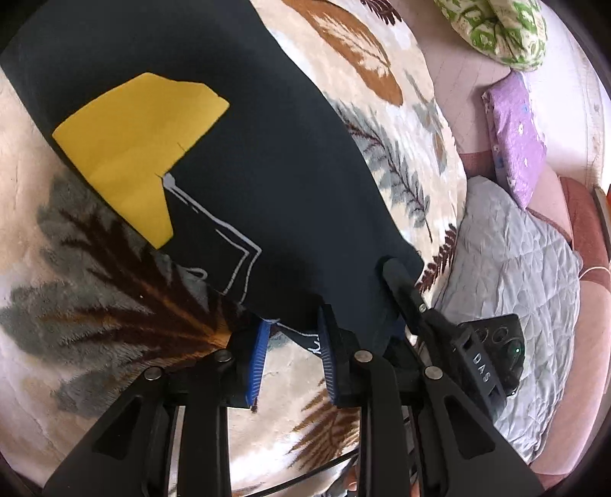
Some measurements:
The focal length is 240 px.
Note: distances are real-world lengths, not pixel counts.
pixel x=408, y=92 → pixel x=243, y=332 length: 31.0 centimetres
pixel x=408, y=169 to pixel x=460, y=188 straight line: 25.3 centimetres
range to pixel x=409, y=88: 22.1 centimetres
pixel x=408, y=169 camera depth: 20.5 centimetres
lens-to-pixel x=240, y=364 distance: 7.5 centimetres
